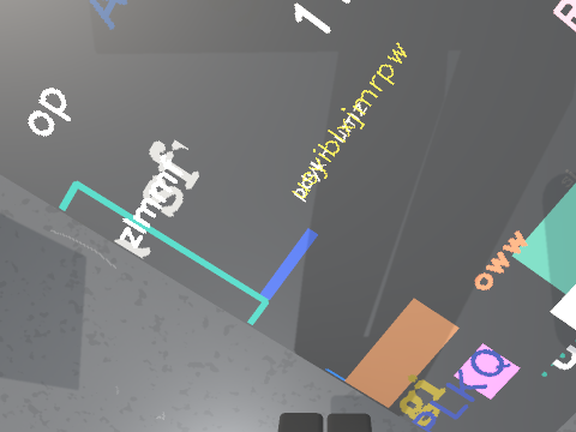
the depth at pixel x=137, y=372?
Options: 360 mm | 222 mm | 84 mm | 136 mm
136 mm

the depth at pixel x=173, y=299?
Options: 129 mm | 79 mm
129 mm

the depth at pixel x=42, y=270?
Options: 28 mm | 278 mm | 129 mm | 60 mm
129 mm

the depth at pixel x=277, y=117?
Options: 633 mm | 334 mm | 93 mm | 176 mm
93 mm

the depth at pixel x=149, y=271?
Options: 279 mm | 127 mm
127 mm

